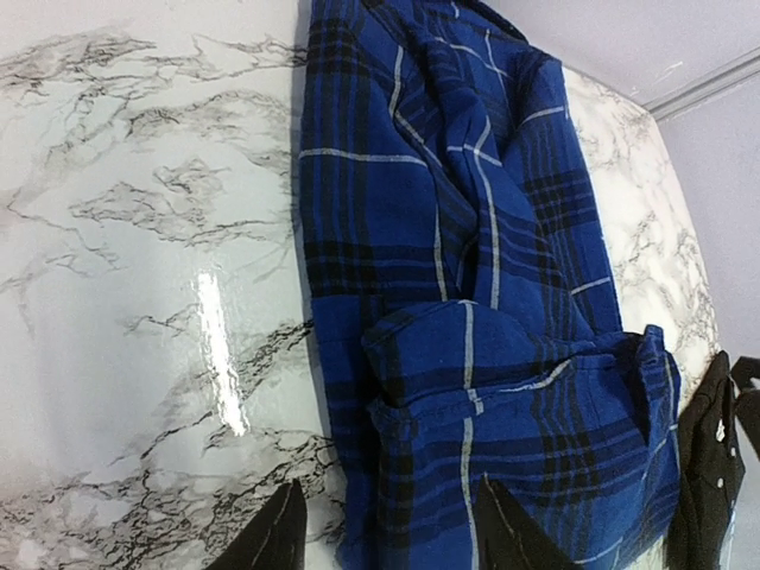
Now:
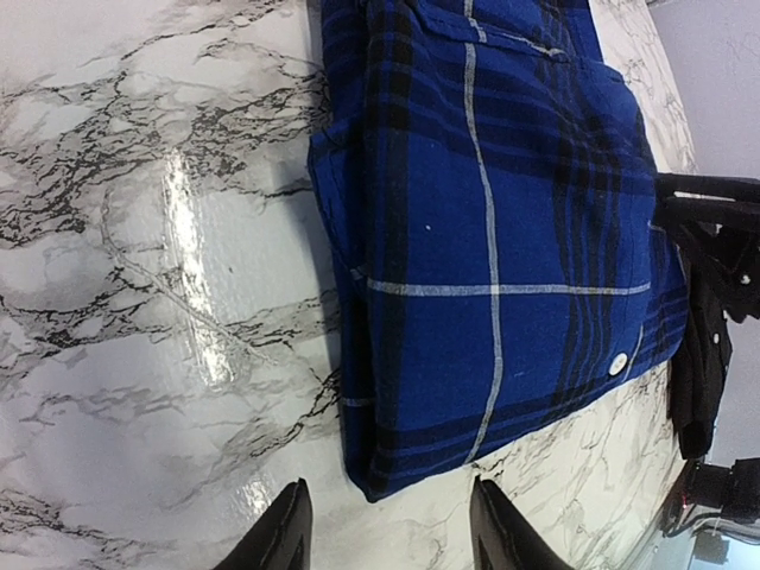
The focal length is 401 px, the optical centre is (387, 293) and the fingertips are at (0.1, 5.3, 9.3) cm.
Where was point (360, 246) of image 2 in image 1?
out of view
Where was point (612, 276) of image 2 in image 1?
[581, 554]
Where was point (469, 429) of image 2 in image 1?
out of view
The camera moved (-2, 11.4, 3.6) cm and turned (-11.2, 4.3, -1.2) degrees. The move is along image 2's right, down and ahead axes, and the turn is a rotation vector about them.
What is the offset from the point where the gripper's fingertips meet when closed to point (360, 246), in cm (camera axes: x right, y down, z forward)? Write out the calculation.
Same point in image 1: out of view, so can't triangulate
Depth ≈ 11.9 cm
Right of the camera = (x − centre x) × depth / focal length = (360 − 387) × 11.9 / 401 = -0.8 cm
Down from the camera = (y − centre y) × depth / focal length = (246 − 293) × 11.9 / 401 = -1.4 cm
From the fingertips = (right, down, depth) − fingertips = (-0.8, -1.4, 11.9) − (0.1, 5.3, 9.3) = (-0.9, -6.7, 2.6) cm
Between the fingers? no
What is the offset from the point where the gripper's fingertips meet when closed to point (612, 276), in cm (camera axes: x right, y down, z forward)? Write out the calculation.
Same point in image 1: (581, 554)
Lens distortion: too large to triangulate
Depth ≈ 15.7 cm
Right of the camera ≈ 9.9 cm
Down from the camera ≈ -0.7 cm
From the fingertips = (right, down, depth) − fingertips = (9.9, -0.7, 15.7) − (0.1, 5.3, 9.3) = (9.8, -6.0, 6.4) cm
Between the fingers? no
